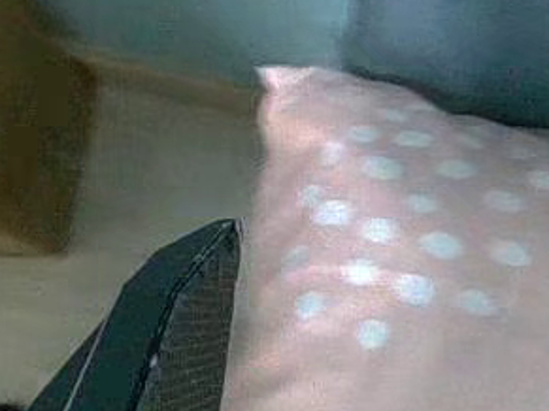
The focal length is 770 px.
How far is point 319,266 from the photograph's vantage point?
30.2cm

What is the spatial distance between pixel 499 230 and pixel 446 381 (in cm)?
6.6

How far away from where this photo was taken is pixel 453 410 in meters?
0.267

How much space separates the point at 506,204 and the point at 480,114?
0.104m

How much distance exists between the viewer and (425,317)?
0.925 ft

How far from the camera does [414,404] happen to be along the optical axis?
0.882 feet

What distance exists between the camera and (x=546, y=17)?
0.956ft

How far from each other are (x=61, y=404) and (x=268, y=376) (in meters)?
0.201

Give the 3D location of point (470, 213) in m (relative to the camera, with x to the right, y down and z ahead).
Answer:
(0.079, 0.004, 0.301)

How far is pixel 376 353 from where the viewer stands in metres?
0.279

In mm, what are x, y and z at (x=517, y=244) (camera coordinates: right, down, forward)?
(97, 16, 295)

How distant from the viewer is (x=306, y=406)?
272 mm

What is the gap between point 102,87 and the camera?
869mm

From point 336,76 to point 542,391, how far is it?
18.7 centimetres

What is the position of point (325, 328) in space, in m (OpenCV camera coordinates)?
(0.019, 0.045, 0.284)

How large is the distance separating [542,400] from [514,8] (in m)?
0.152

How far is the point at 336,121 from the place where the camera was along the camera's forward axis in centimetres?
34.0
